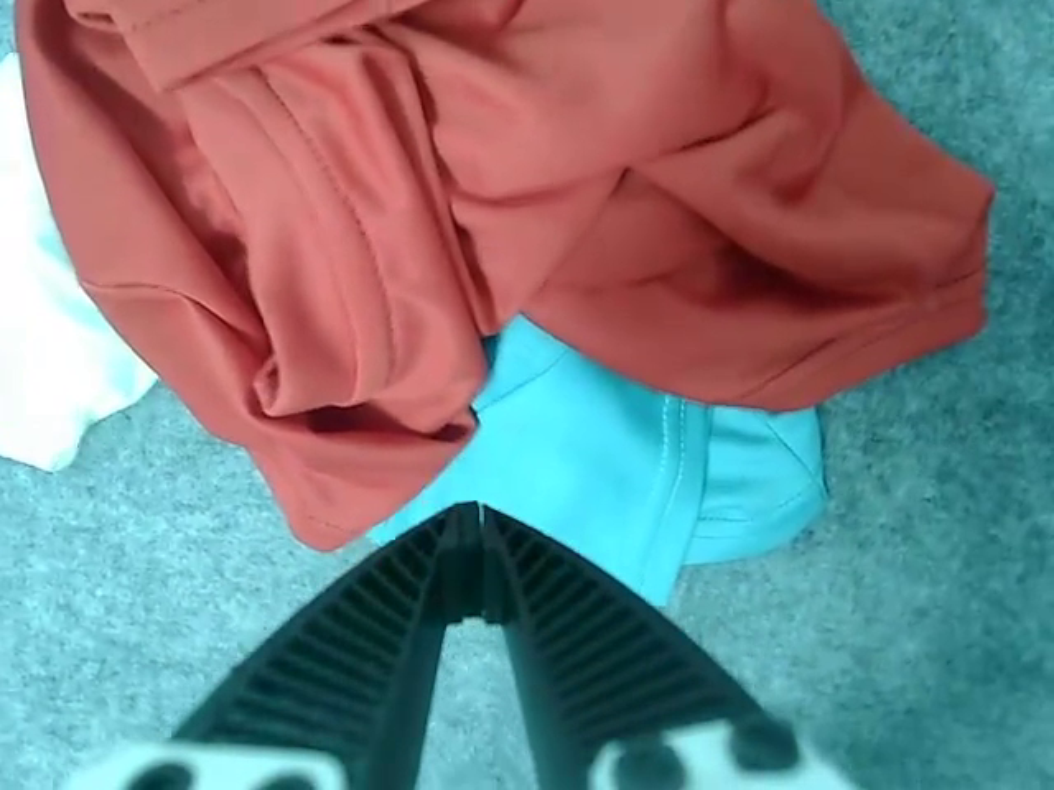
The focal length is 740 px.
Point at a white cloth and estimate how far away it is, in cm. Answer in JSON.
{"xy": [41, 354], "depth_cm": 23.4}
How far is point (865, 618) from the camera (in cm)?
24.9
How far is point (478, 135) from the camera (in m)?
0.157
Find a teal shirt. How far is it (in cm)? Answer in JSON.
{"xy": [608, 461], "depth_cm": 21.2}
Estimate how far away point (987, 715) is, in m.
0.251
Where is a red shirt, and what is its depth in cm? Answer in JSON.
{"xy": [494, 198], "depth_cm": 16.1}
